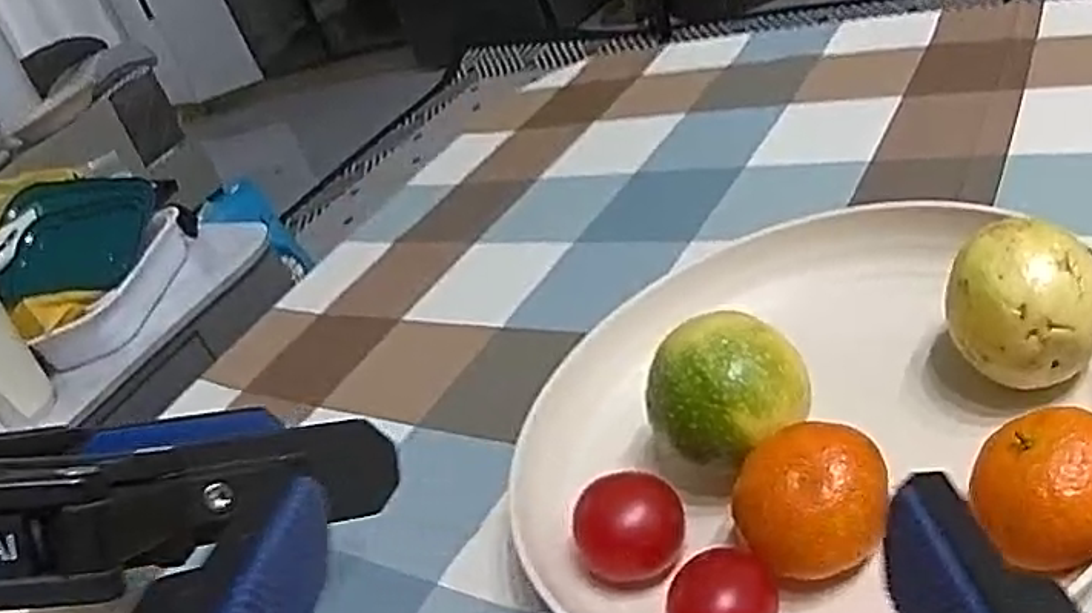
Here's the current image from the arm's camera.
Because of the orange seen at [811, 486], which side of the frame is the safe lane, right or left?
left
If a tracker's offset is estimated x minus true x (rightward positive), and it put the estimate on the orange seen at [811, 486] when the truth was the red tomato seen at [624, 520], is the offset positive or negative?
positive
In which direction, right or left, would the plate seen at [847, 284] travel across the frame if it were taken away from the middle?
right
